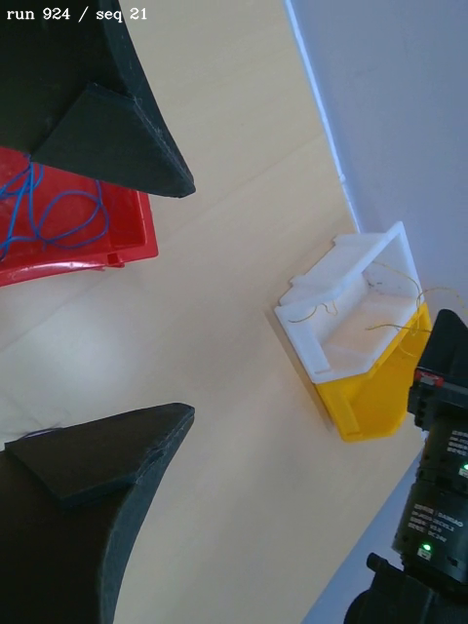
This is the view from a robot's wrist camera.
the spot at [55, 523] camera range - 6.7 centimetres.
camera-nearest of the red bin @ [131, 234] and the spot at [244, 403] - The red bin @ [131, 234].
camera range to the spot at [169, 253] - 37.0 centimetres.
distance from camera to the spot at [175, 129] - 35.7 centimetres.
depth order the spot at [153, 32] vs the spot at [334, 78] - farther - The spot at [334, 78].
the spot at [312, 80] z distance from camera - 44.1 centimetres.
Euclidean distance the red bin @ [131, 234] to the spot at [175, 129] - 13.6 centimetres.
